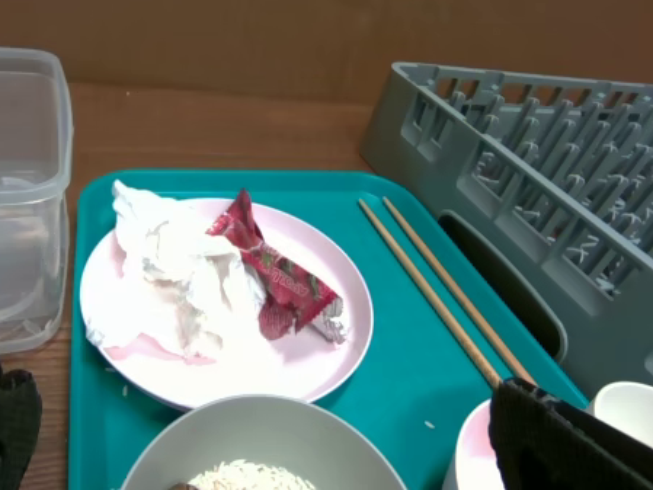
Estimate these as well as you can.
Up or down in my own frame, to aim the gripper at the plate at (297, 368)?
down
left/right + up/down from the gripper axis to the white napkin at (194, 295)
4.3 cm left, 8.8 cm down
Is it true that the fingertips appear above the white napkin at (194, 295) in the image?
no
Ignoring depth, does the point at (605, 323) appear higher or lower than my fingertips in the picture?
higher
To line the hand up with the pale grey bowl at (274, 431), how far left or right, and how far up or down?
0.4 cm right, 10.8 cm down
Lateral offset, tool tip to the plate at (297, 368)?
1.8 cm right
